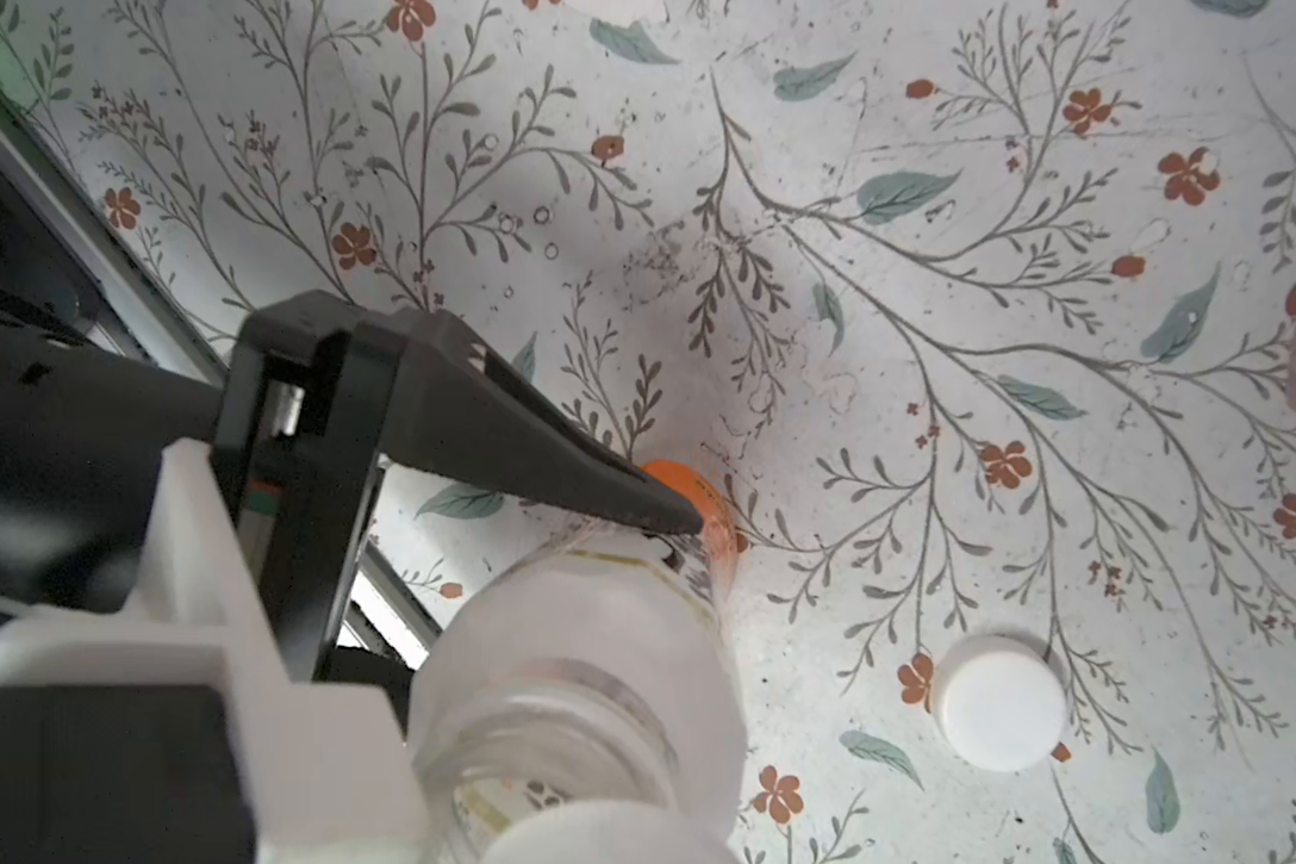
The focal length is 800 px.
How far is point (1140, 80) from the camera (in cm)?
24.3
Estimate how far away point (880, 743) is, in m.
0.278
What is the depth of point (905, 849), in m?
0.281
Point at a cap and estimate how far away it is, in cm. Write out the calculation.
Position in the image: (1003, 704)
Edge pixels: (947, 740), (1048, 666)
Span in pixels = sqrt((1048 - 947)^2 + (740 - 666)^2) = 125 px
Actual span ≈ 3.9 cm
Distance from the camera = focal length * actual span / span in pixels = 800 * 3.9 / 125 = 25.0 cm
